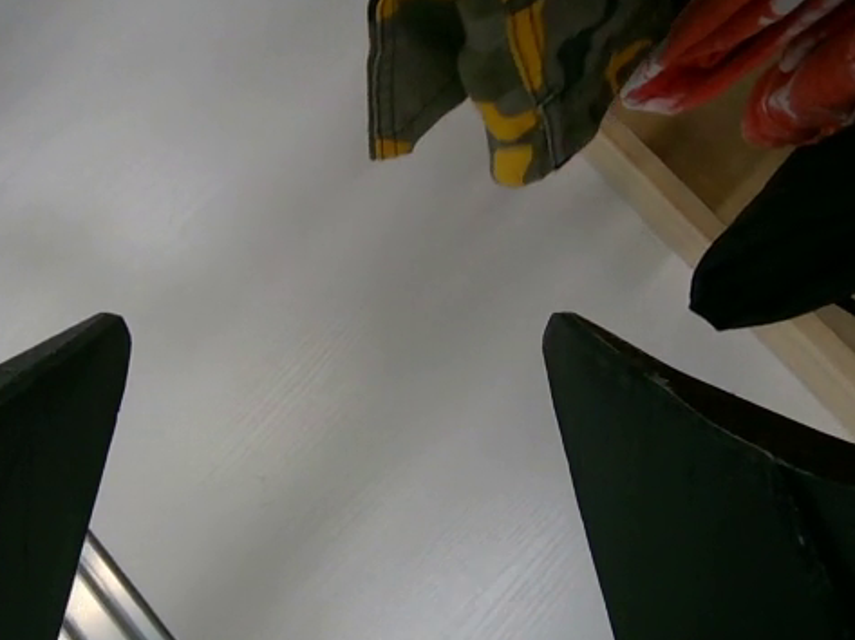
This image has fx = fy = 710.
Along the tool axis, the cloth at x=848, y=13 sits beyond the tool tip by 16.1 cm.
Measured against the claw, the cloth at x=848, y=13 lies right.
